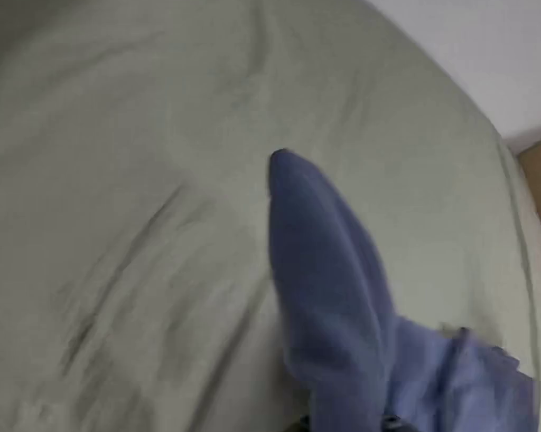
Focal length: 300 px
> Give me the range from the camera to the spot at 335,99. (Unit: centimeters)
That's 34.6 cm.
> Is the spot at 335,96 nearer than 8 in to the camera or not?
no
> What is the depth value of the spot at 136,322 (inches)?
About 5.9 in from the camera.
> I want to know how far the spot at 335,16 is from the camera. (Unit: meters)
Looks like 0.520 m.
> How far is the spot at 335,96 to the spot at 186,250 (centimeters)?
26.9 cm
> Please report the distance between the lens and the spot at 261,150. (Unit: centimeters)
I'd say 25.1 cm.
